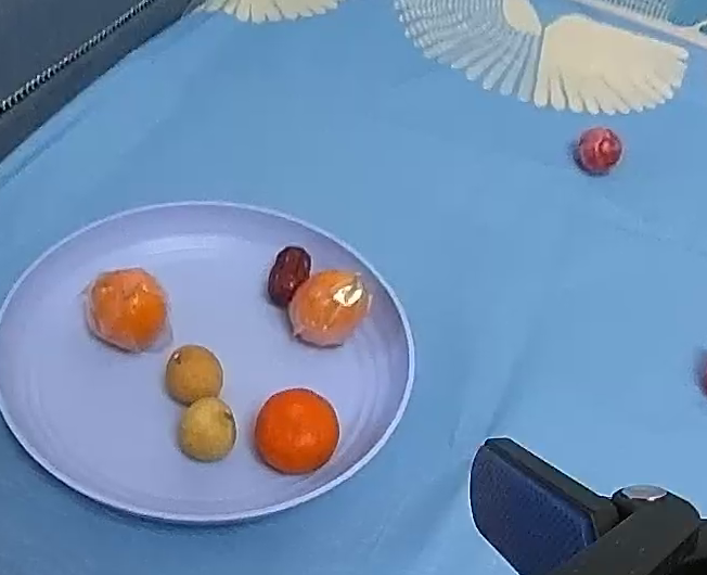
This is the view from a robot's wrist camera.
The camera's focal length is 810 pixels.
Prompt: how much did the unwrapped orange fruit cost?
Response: i can't tell its price from a photo.

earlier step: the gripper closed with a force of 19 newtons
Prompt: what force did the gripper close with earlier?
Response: it closed with a force of 19 newtons.

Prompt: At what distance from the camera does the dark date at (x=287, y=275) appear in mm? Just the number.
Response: 410

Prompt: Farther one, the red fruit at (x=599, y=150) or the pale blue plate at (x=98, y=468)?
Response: red fruit

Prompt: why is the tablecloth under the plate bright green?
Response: it's not green, the tablecloth is blue.

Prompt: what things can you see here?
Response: plate, orange fruits, two yellowish round fruits, dark red date, red balls, patterned cloth, gripper

